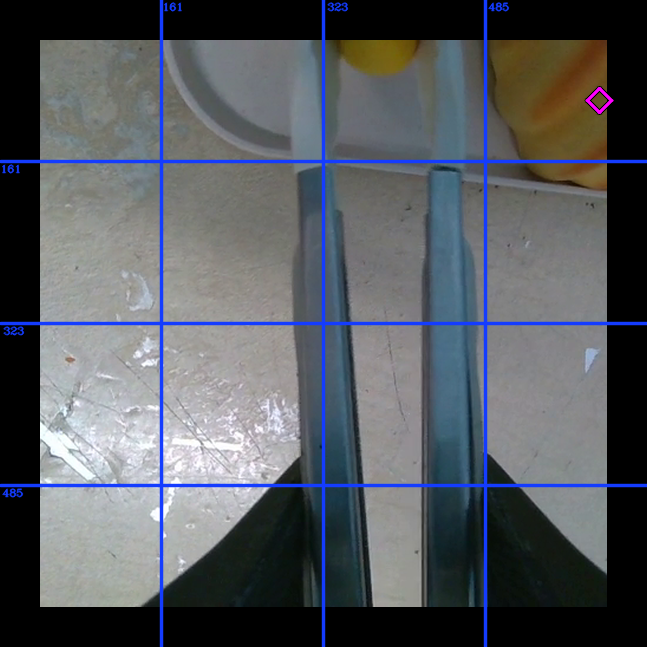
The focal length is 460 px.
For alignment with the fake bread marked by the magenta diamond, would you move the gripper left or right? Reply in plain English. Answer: To grasp the fake bread marked by the magenta diamond, the jaws have to slide right.
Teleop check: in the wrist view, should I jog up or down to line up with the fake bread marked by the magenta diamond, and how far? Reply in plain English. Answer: Looking through the wrist camera, the vertical separation between the gripper's forward line and the fake bread marked by the magenta diamond is 6.7 centimetres up.
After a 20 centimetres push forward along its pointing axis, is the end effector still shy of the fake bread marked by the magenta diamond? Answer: No.
